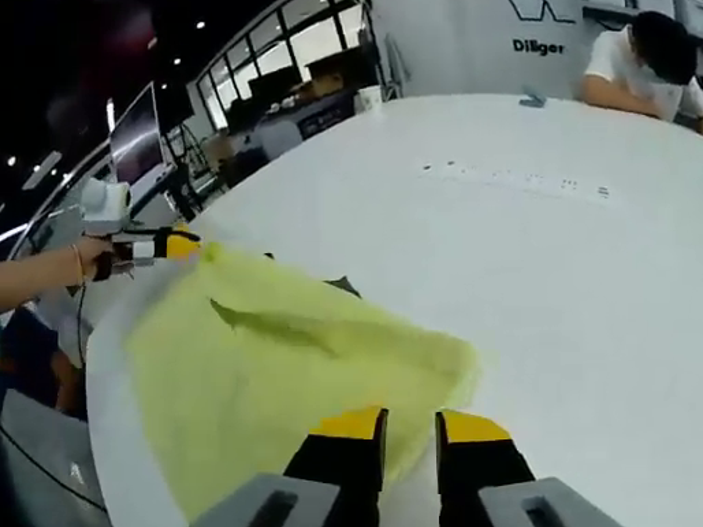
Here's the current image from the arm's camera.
Q1. Estimate how far pixel <621, 429> lies from pixel <323, 122> in the physical scene. (in meters)
A1. 2.40

Q2. distance camera pixel <428, 381>
(in meters)
A2. 0.15

Q3. how far away is pixel <323, 122> from the camera in this shot
(in meters)
A3. 2.12

Q4. Could you estimate how far pixel <259, 91> is from the camera (meters)?
A4. 2.42

